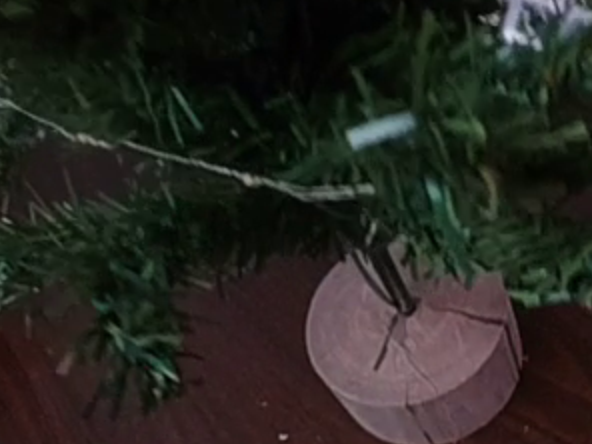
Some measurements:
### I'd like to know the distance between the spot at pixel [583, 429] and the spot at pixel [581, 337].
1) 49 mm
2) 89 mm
1

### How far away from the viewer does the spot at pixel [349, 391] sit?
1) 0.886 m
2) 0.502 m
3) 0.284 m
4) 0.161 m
3

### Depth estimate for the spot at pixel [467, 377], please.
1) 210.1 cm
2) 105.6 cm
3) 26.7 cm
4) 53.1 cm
3

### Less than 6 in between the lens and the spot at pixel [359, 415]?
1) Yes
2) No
2

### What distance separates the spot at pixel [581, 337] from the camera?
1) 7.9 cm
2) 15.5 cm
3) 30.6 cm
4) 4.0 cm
3

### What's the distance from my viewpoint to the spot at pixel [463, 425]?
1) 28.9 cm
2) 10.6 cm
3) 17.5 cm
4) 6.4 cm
1

